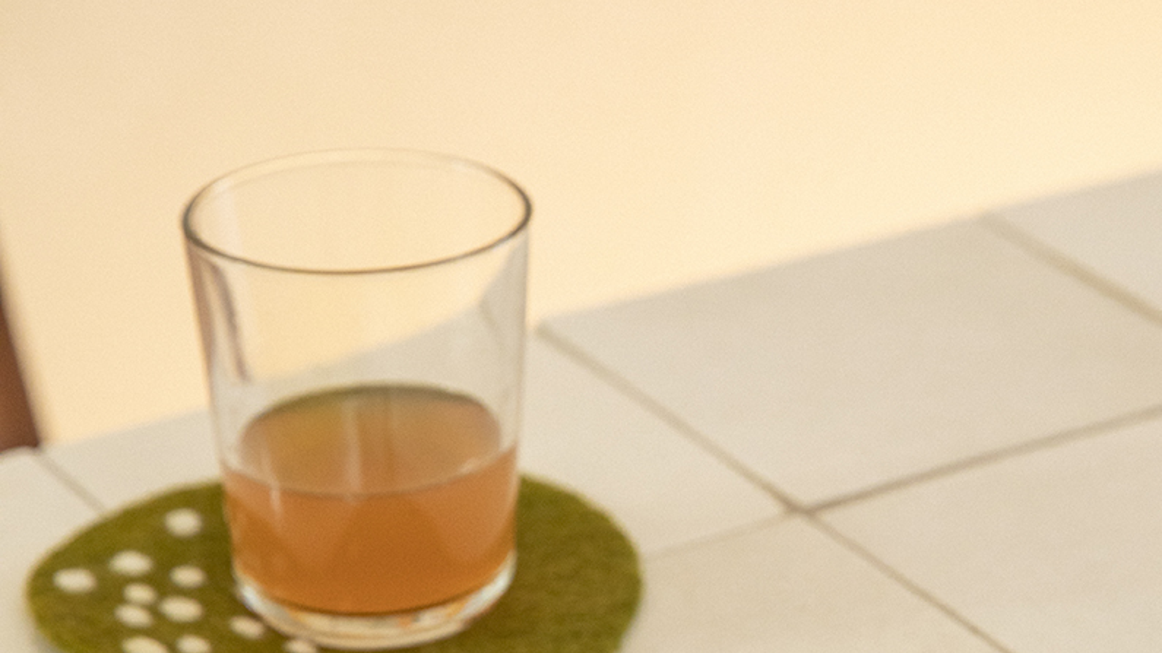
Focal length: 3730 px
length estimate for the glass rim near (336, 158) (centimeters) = 8
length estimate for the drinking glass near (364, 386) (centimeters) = 11
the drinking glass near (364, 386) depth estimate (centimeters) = 80
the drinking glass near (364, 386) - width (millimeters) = 66
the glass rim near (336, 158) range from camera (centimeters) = 83
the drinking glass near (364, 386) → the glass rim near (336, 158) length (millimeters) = 57
